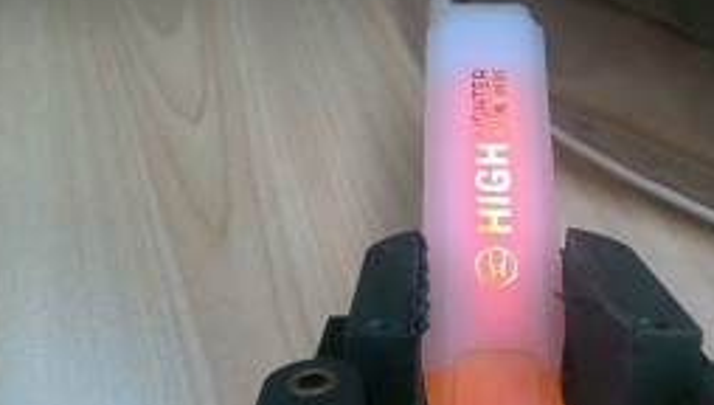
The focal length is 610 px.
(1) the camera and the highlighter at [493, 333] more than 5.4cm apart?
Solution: yes
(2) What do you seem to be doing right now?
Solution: Gripping a highlighter
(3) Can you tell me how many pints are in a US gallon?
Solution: 8 pints
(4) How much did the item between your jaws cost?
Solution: I can't tell its price from the photo.
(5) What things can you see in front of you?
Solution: A highlighter, gripper jaws, a wood-grain surface
